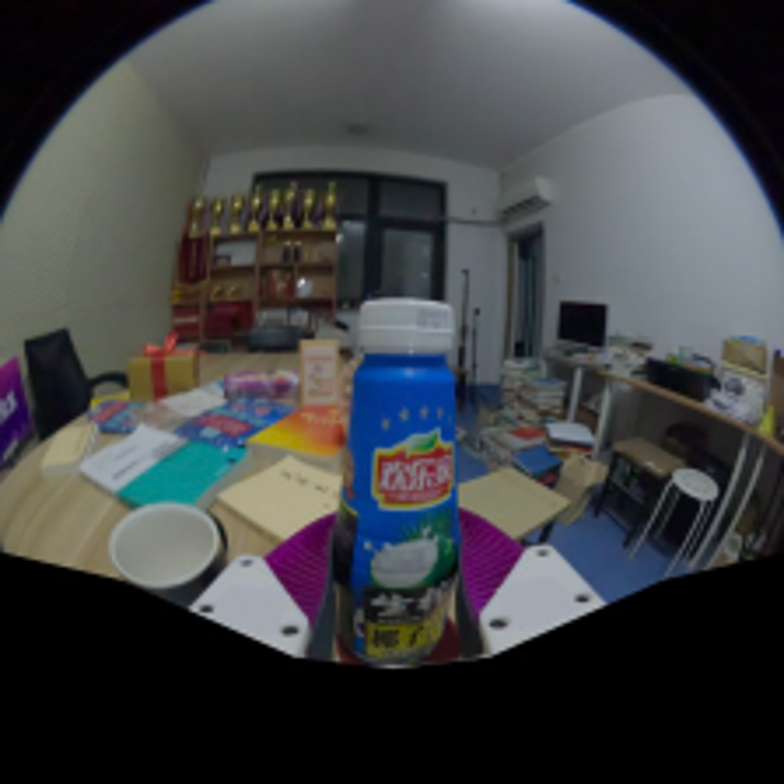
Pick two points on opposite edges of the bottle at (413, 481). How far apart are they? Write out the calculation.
Physical span ≈ 3.6 cm
Endpoints: (344, 481), (453, 481)
Span in the image = 453 - 344 = 109 px
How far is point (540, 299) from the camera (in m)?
3.052
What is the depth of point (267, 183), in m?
2.719
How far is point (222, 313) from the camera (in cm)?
279.5
